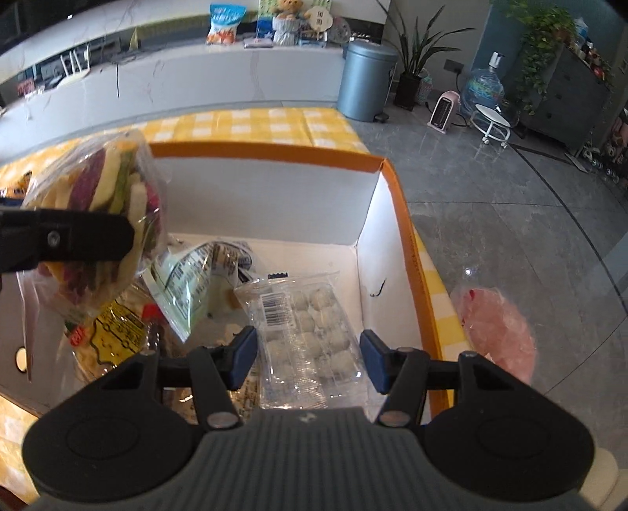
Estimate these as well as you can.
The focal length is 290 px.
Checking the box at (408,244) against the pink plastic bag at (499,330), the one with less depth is the box.
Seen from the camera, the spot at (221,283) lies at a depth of 8.0 inches.
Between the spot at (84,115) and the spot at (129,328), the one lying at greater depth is the spot at (84,115).
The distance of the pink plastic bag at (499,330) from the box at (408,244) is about 17.4 inches.
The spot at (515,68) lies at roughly 55.6 inches from the camera.
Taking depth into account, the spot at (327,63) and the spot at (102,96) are 45.7 inches apart.
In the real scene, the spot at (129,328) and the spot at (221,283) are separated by 3.2 inches, point to point.
